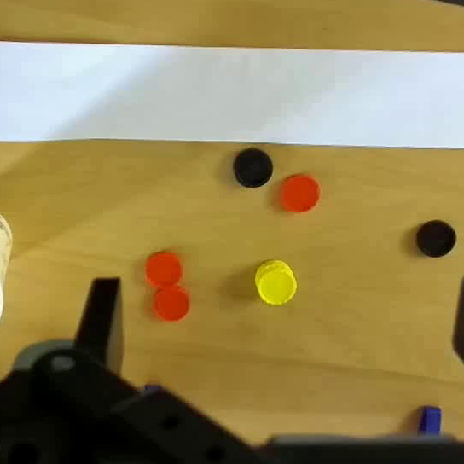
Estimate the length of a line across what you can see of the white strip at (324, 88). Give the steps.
True size ~ 7.3 cm
Endpoints: (323, 145), (325, 51)
Size in pixels = sqrt((325 - 323)**2 + (145 - 51)**2) = 94 px
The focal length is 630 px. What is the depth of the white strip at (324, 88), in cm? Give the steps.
Depth = focal length * true size / size in pixels = 630 * 7.3 / 94 = 48.9 cm
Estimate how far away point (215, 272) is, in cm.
53.4
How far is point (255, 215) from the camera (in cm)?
51.8
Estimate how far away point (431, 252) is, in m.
0.53
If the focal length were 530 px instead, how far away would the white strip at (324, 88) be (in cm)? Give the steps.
Depth = focal length * true size / size in pixels = 530 * 7.3 / 94 = 41.2 cm
